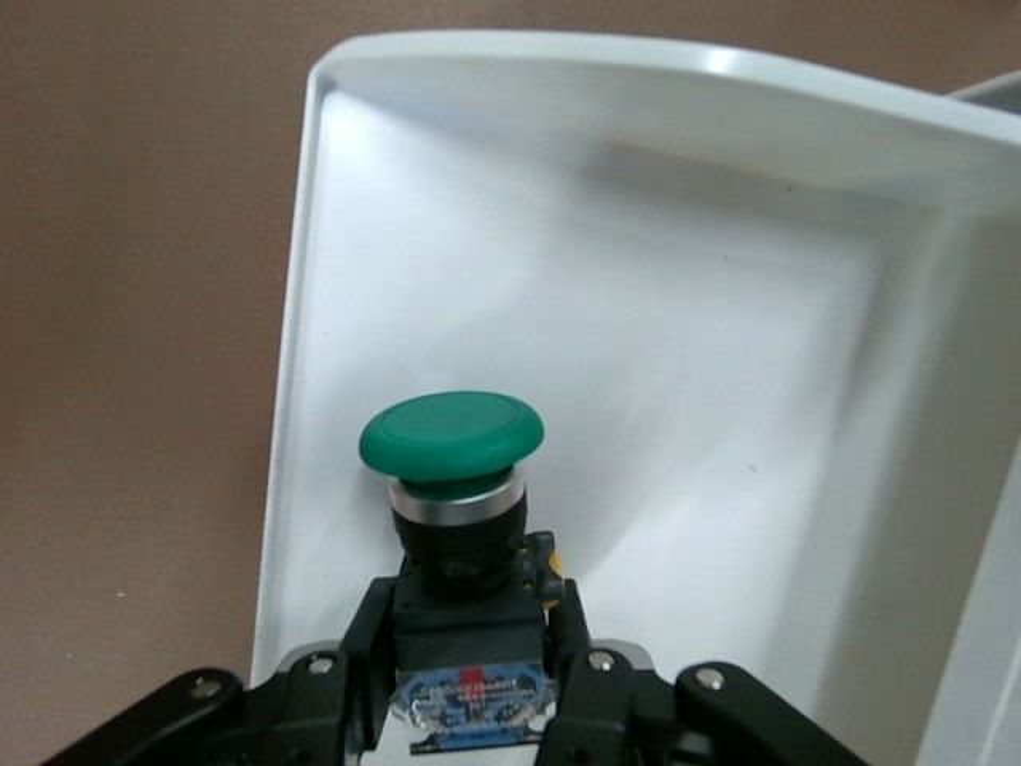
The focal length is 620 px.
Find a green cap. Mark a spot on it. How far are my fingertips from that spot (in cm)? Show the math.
Where the fingertips would meet: pixel (473, 610), depth ≈ 16.4 cm
Green cap: pixel (452, 434), depth ≈ 12.8 cm
Ahead = object depth - fingertip depth = 12.8 - 16.4 = -3.6 cm
Right of the fingertips ≈ -0.2 cm
Down from the fingertips ≈ -5.0 cm
Total distance = sqrt(ahead^2 + right^2 + down^2) = sqrt((-3.6)^2 + (-0.2)^2 + (-5.0)^2) = 6.2 cm
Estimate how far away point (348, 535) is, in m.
0.167
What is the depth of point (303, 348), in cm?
14.9
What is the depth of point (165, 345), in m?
0.235
